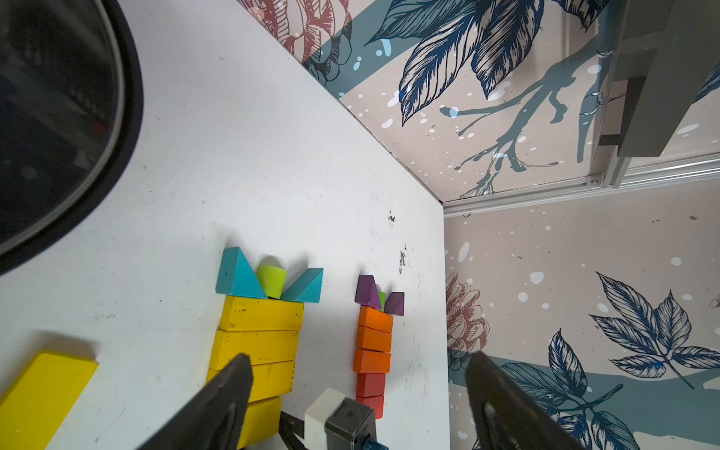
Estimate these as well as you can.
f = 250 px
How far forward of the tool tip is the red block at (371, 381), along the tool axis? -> 186 millimetres ahead.
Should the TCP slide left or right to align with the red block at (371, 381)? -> Should be right.
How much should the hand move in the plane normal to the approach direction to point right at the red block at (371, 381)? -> It's 21 millimetres to the right and 305 millimetres down.
